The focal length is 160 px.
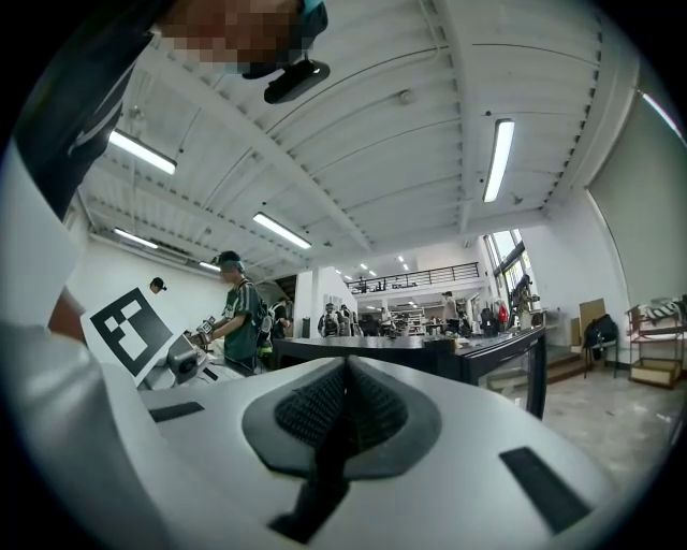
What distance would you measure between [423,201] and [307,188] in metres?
1.83

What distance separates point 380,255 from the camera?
3.63 meters

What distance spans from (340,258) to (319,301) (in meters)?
1.28

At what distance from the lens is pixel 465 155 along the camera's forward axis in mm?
1420

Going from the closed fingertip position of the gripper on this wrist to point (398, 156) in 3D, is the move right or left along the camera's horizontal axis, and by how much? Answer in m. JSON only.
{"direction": "right", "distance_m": 0.654}

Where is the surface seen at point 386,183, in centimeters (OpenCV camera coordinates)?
(58.7, -128.2, 208.4)

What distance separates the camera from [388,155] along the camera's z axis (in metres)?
1.66

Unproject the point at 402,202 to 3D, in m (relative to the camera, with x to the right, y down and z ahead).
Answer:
(0.922, -1.162, 2.442)

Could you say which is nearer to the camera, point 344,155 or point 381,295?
point 344,155

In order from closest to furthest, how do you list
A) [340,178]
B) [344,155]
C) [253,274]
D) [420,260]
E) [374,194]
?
[344,155], [340,178], [374,194], [253,274], [420,260]

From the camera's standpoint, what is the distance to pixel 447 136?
132.8cm

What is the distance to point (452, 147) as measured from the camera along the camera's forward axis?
1438 mm

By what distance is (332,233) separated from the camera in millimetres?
3302

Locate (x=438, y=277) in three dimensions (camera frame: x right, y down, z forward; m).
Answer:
(3.151, 0.137, 5.052)

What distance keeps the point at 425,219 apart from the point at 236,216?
3.58 m

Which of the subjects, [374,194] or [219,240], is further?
[219,240]

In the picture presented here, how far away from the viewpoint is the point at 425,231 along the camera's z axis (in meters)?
3.19

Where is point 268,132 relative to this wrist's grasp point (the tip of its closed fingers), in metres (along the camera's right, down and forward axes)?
(-0.824, -1.584, 1.222)

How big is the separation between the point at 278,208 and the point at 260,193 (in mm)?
413

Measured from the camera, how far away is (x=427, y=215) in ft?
8.86

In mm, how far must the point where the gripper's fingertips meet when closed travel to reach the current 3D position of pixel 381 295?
5155

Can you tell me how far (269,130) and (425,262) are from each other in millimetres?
5419

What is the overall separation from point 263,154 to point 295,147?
14.74 inches

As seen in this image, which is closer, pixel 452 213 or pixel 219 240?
pixel 452 213

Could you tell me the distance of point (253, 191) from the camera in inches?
83.47

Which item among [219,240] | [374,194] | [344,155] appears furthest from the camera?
[219,240]

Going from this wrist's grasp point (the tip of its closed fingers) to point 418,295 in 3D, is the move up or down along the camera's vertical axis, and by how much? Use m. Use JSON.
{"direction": "down", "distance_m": 0.683}
